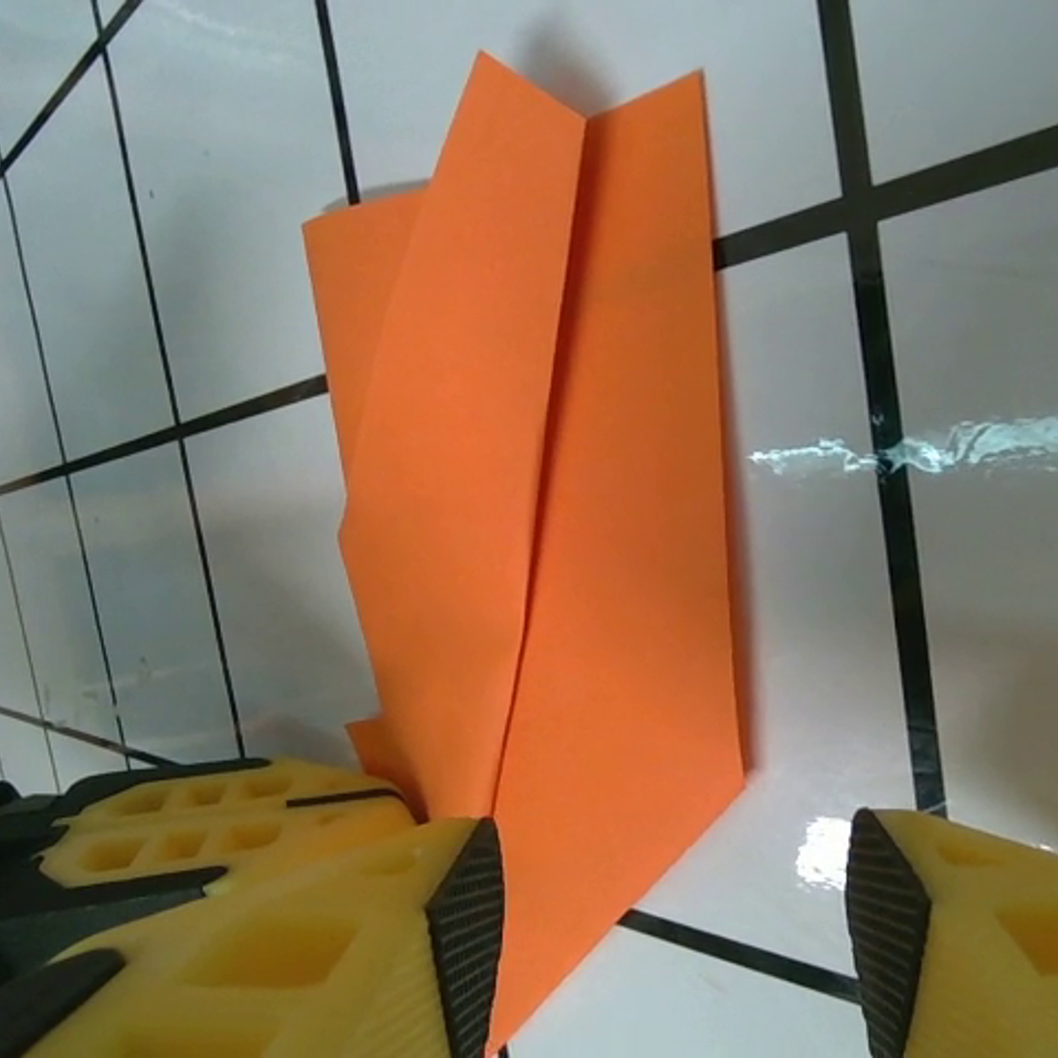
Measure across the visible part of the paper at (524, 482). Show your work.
True size ≈ 15.4 cm
Edge pixels: (499, 63), (556, 983)
Size in the image = √((556 - 499)² + (983 - 63)²) = 922 px
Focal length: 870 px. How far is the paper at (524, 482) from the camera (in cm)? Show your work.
Depth = focal length × true size / size in the image = 870 × 15.4 / 922 = 14.5 cm
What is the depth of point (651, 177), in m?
0.117
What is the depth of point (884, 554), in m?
0.105
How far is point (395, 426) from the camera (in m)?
0.154
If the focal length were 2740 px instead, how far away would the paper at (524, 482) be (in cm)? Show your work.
Depth = focal length × true size / size in the image = 2740 × 15.4 / 922 = 45.8 cm
